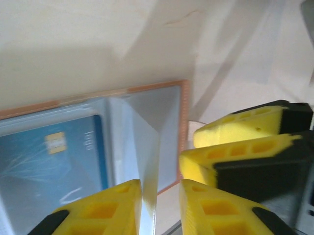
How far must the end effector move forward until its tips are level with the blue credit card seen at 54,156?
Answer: Roughly 12 mm.
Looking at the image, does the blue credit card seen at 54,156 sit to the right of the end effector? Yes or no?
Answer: No.
